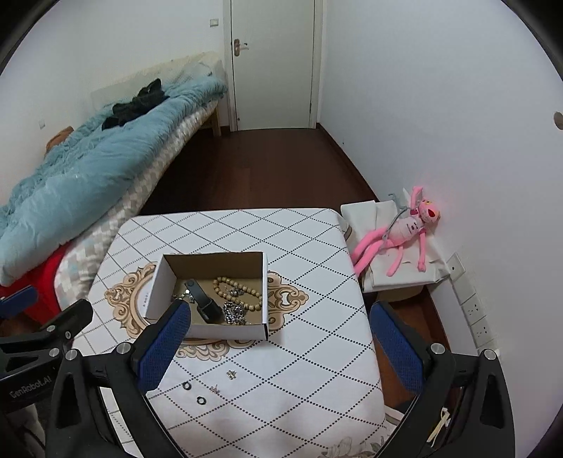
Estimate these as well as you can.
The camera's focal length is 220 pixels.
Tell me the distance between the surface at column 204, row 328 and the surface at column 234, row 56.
approx. 219.3 cm
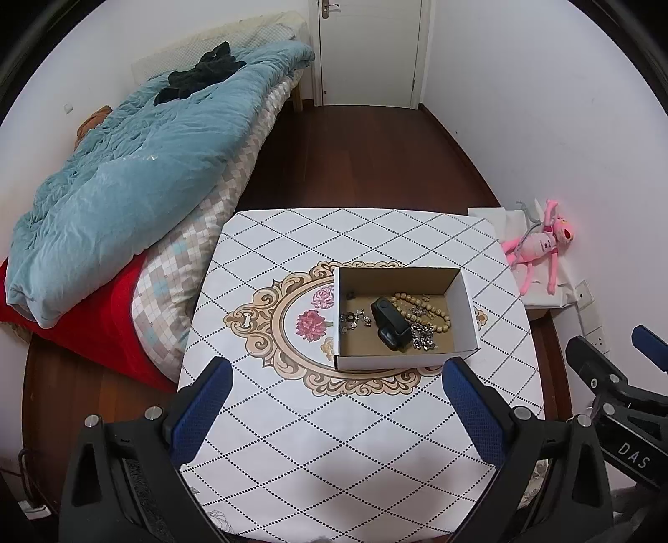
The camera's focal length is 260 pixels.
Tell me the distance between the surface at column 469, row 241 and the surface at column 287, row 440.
approx. 44.9 cm
